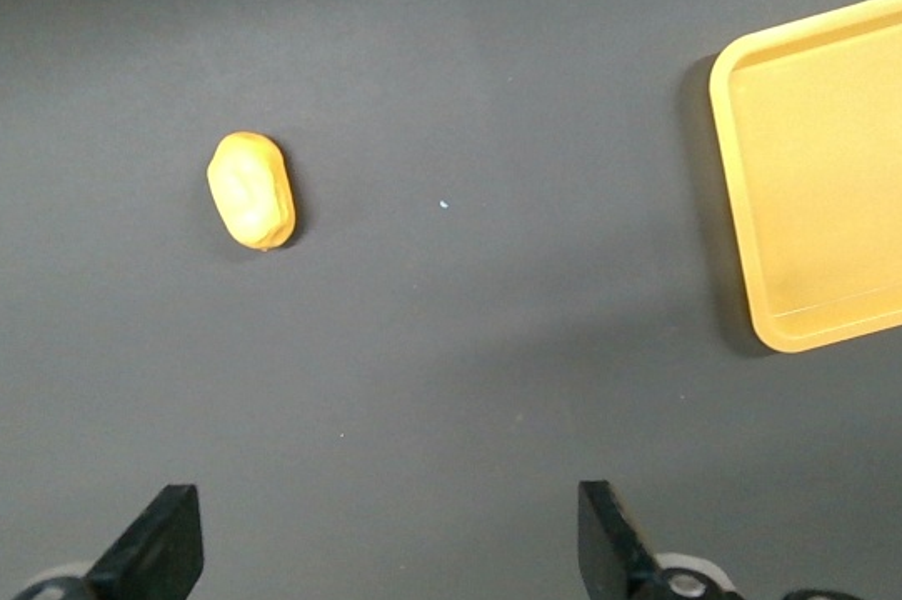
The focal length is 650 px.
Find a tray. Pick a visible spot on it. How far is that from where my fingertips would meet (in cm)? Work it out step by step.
Where the fingertips would meet: at (391, 524), depth ~ 16.4 cm
Tray: at (836, 105), depth ~ 52.0 cm
Ahead = object depth - fingertip depth = 52.0 - 16.4 = 35.6 cm
Right of the fingertips ~ 33.9 cm
Down from the fingertips ~ -20.4 cm
Total distance = sqrt(ahead**2 + right**2 + down**2) = sqrt(35.6**2 + 33.9**2 + (-20.4)**2) = 53.2 cm
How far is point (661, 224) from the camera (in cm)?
54.5
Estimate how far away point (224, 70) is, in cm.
52.1
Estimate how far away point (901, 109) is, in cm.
52.1
